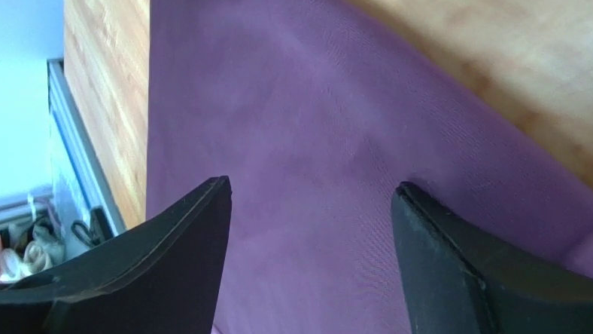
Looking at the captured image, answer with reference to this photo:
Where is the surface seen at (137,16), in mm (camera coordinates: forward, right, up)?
(320, -106, 100)

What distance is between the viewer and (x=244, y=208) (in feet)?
0.790

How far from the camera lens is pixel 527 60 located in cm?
11.1

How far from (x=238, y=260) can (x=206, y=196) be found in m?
0.140

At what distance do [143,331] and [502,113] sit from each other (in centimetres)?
9.5

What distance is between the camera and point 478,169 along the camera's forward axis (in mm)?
123

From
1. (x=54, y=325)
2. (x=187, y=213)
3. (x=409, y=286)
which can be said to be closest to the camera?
(x=54, y=325)

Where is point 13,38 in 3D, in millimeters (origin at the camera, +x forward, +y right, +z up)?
(565, -329, 150)

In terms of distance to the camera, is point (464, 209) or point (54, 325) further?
point (464, 209)

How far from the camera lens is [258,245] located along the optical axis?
237mm

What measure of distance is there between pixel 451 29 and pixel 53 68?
59.3 cm

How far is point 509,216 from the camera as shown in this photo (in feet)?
0.387

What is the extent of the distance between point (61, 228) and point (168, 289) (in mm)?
778

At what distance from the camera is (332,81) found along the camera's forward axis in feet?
0.534

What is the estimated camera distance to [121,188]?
1.492 ft

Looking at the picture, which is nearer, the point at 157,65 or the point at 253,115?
the point at 253,115

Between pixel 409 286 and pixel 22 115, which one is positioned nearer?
pixel 409 286

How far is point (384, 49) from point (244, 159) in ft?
0.348

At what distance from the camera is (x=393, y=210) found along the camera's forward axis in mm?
149

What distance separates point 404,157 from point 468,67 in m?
0.033

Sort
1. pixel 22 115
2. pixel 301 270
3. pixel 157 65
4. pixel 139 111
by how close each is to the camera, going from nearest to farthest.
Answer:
pixel 301 270
pixel 157 65
pixel 139 111
pixel 22 115

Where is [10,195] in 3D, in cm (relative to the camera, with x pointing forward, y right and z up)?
(77.2, -44.4, -4.3)

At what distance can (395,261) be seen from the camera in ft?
0.519
